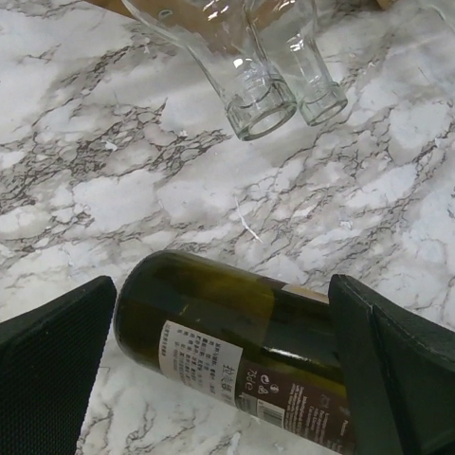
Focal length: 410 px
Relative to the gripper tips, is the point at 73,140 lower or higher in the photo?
In the photo, the point at 73,140 appears higher than the gripper tips.
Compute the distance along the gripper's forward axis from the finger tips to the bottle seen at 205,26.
100 mm in the pointing direction.
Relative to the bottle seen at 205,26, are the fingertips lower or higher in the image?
In the image, the fingertips appear lower than the bottle seen at 205,26.
